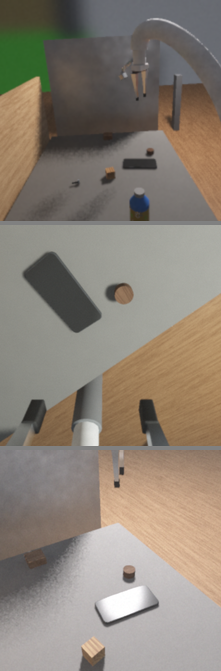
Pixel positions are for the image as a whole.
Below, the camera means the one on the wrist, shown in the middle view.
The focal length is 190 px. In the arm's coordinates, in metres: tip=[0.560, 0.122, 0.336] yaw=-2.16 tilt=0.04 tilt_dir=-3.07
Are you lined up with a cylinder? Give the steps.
Cylinder: at (123, 293)
Spot straight below the gripper: (100, 278)
Error right in the picture: about 0.042 m
Error up in the picture: about -0.022 m
Picture right, in the arm's axes = (cos(yaw), sin(yaw)) = (cos(-2.16), sin(-2.16)) = (-0.556, -0.831)
Picture up, in the arm's axes = (-sin(yaw), cos(yaw)) = (0.831, -0.556)
Move = error right * picture right + error up * picture up = 0.042 * (-0.556, -0.831) + (-0.022) * (0.831, -0.556) = (-0.042, -0.023) m
Goal = tip + move = (0.560, 0.122) + (-0.042, -0.023) = (0.518, 0.099) m
Distance to move = sqrt((-0.042)^2 + (-0.023)^2) = 0.048 m
Lined up (within 0.02 m)? 0.048 >= 0.02, so no
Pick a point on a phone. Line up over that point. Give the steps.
Phone: at (62, 292)
Spot straight below the gripper: (100, 278)
Error right in the picture: about -0.071 m
Error up in the picture: about -0.023 m
Picture right, in the arm's axes = (cos(yaw), sin(yaw)) = (cos(-2.16), sin(-2.16)) = (-0.556, -0.831)
Picture up, in the arm's axes = (-sin(yaw), cos(yaw)) = (0.831, -0.556)
Move = error right * picture right + error up * picture up = -0.071 * (-0.556, -0.831) + (-0.023) * (0.831, -0.556) = (0.020, 0.072) m
Goal = tip + move = (0.560, 0.122) + (0.020, 0.072) = (0.580, 0.194) m
Distance to move = sqrt(0.020^2 + 0.072^2) = 0.075 m
Lined up to begin with (within 0.02 m)? 0.075 >= 0.02, so no
